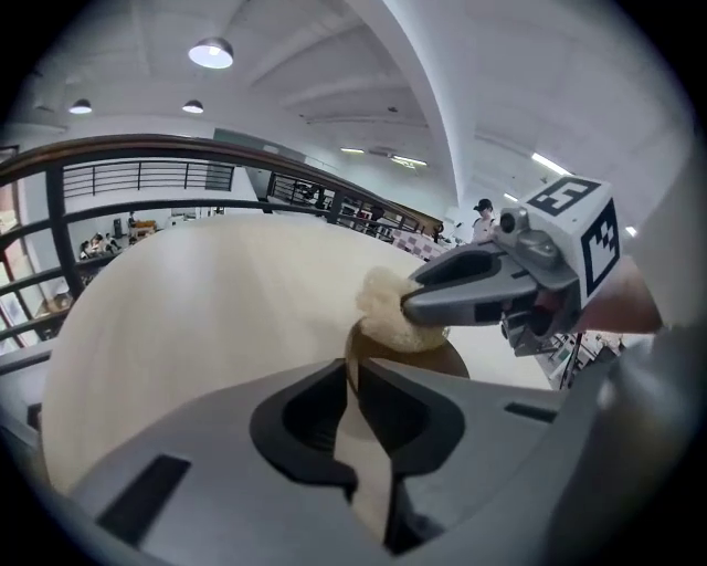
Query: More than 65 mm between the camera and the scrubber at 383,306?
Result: yep
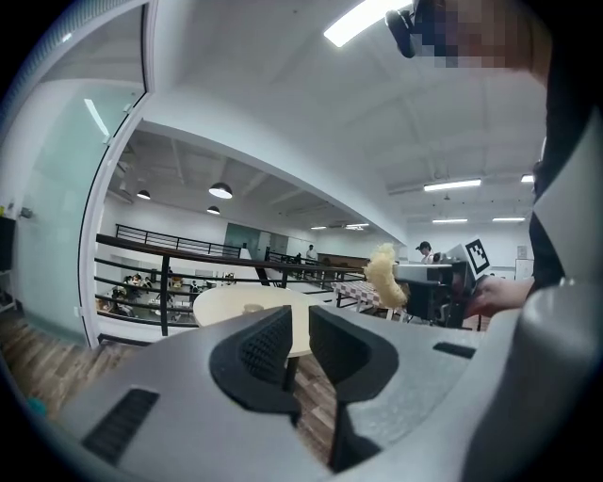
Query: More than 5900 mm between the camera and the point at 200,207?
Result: nope
